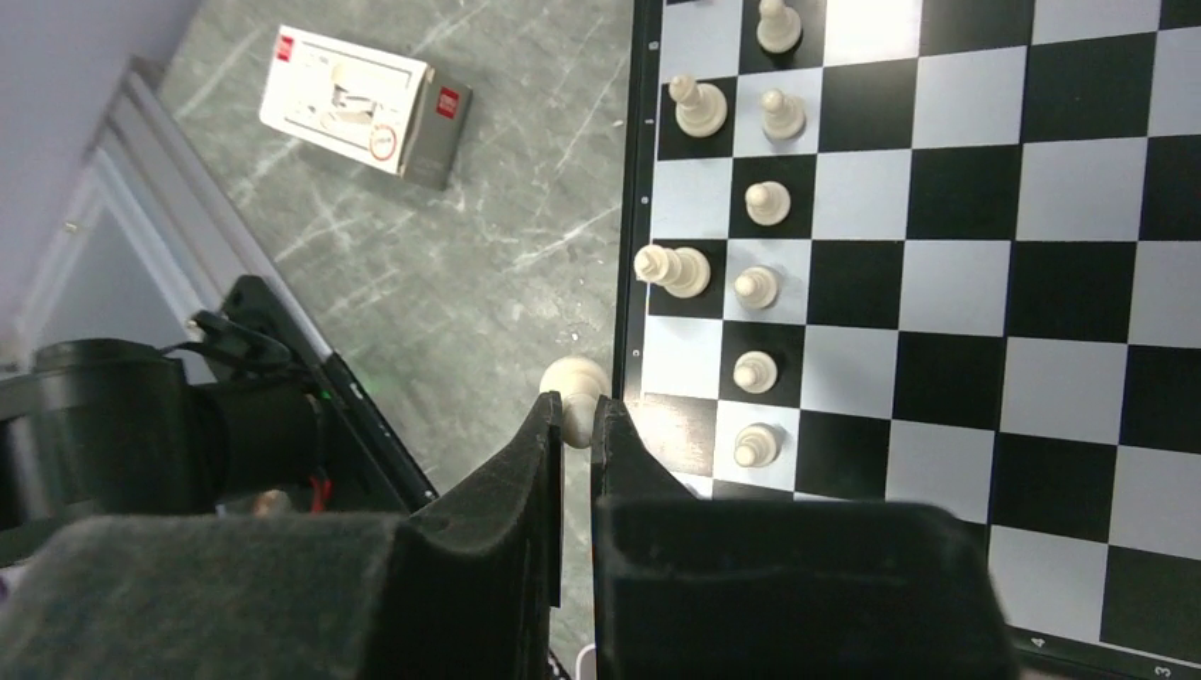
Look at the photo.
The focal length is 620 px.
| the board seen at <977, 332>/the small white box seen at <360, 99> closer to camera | the board |
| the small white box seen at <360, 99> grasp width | 5.3 cm |
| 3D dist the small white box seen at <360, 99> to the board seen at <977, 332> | 28.5 cm |
